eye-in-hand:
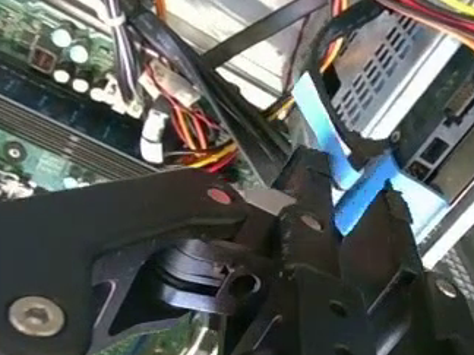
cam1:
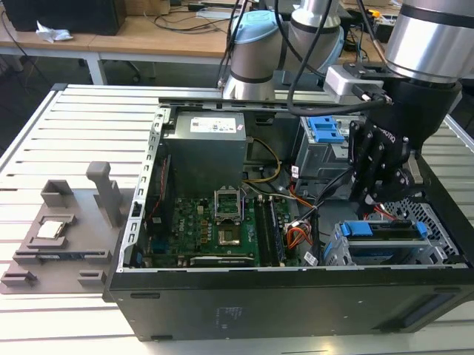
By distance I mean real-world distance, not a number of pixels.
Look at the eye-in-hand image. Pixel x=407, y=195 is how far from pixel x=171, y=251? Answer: 8.9 cm.
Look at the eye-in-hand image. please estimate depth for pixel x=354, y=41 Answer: 22.7 cm.
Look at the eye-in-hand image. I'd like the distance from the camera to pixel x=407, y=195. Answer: 16.7 cm.
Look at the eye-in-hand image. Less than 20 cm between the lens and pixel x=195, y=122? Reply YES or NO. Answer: NO.
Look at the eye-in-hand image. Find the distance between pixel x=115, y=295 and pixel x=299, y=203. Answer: 4.8 cm.
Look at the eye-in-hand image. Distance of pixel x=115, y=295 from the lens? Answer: 9.1 cm.
